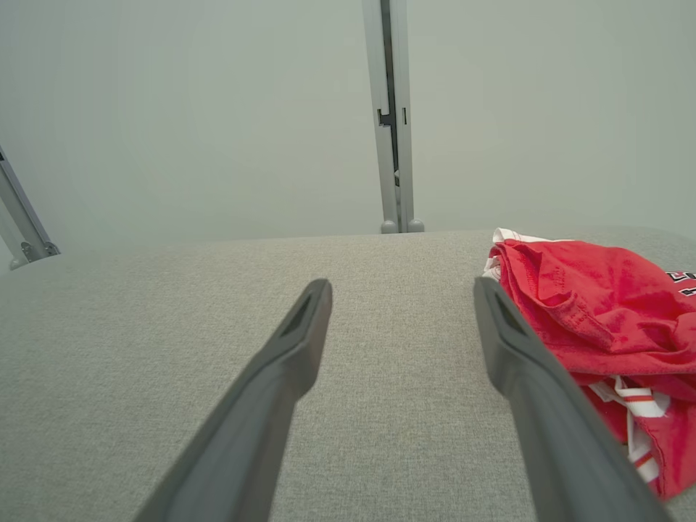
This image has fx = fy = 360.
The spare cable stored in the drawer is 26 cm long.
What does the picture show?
Two grey gripper fingers reach over a grey textured surface with crumpled red and white fabric on the right and pale panels behind.
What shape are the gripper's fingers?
Long and tapered, with a bend
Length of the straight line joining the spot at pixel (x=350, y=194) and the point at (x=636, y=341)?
approximately 74.6 centimeters
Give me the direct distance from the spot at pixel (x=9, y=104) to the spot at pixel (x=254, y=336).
approximately 104.6 centimeters
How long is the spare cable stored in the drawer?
26 cm
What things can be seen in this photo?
Red and white fabric, two gripper fingers, a grey surface, pale panels and metal posts
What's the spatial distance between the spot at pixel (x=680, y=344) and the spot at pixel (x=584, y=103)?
approximately 69.7 centimeters
